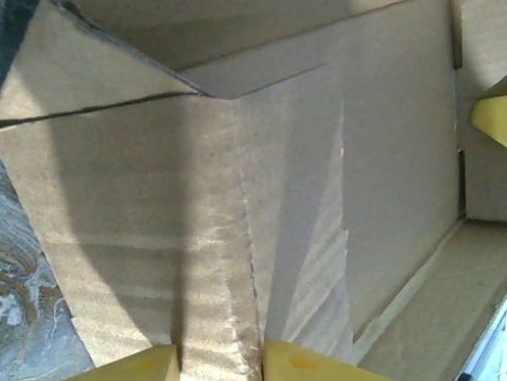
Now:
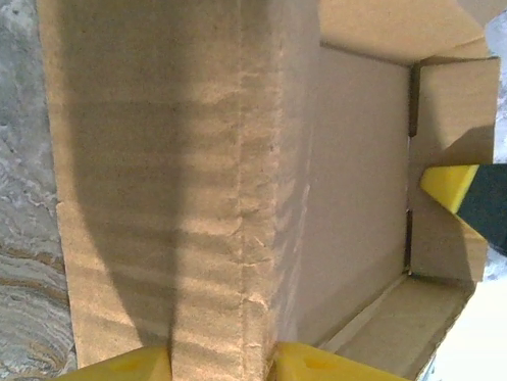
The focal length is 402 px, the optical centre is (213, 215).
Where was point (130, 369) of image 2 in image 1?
on the gripper
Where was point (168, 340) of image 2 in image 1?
moved
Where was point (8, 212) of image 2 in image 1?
out of view
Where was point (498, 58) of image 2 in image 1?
out of view
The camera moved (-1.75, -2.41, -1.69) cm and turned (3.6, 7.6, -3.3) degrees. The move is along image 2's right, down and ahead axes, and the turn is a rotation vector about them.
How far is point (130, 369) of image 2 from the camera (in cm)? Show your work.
In image 1: it moves with the camera, so can't triangulate
Depth ≈ 7.7 cm
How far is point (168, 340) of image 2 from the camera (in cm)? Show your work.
In image 1: it moved, so can't triangulate
Depth ≈ 9.0 cm
